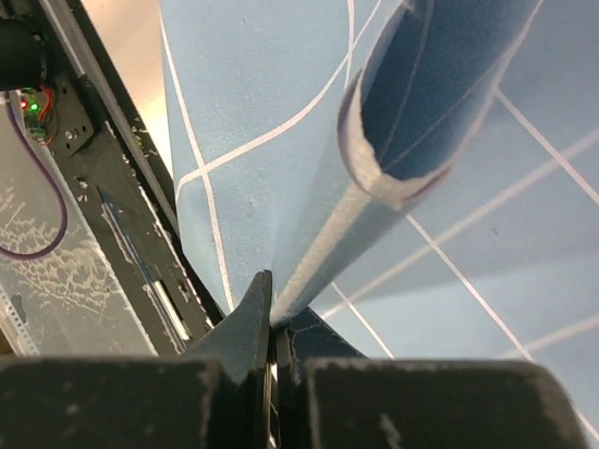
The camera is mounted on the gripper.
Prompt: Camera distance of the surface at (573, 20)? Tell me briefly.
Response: Depth: 7.7 in.

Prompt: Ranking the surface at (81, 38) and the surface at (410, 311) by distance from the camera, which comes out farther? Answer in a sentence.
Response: The surface at (81, 38), it's more distant.

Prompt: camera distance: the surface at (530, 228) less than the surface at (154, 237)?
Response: yes

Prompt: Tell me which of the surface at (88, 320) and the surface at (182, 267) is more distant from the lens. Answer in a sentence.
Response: The surface at (88, 320), it's more distant.

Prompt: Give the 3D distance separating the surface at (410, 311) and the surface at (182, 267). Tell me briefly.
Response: Roughly 8.7 in in a straight line.

